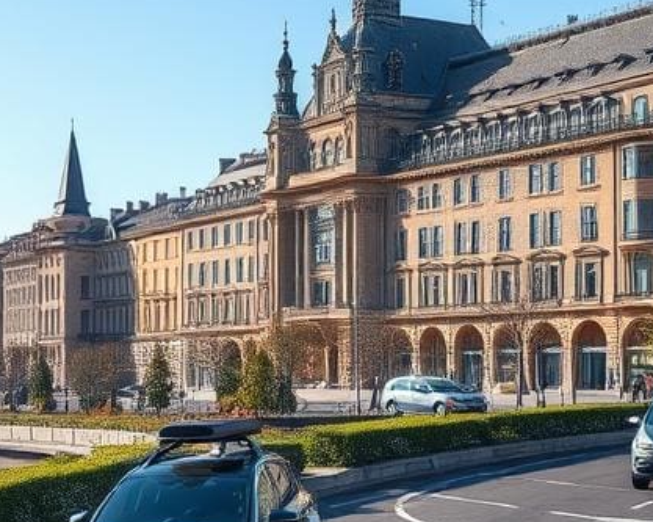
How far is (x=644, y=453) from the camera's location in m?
25.9

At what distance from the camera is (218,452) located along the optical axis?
1544 centimetres

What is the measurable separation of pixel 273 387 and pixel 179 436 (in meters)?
47.1

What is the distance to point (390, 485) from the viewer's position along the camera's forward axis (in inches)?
1175

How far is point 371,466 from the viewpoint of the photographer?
3040cm

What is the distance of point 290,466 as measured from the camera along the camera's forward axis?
52.0ft

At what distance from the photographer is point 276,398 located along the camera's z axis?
6298cm

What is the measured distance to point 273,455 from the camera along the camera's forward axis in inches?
600

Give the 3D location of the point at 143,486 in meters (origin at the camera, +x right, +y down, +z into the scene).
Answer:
(-1.65, 2.04, 14.02)

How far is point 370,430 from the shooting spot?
104ft

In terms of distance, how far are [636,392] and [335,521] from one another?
131 feet

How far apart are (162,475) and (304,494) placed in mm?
1900

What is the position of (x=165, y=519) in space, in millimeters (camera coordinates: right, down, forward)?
(-1399, 2245, 13484)

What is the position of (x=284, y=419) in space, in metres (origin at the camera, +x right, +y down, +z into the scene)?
(-1.54, 5.79, 56.65)

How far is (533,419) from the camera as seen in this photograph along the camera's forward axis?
3715cm
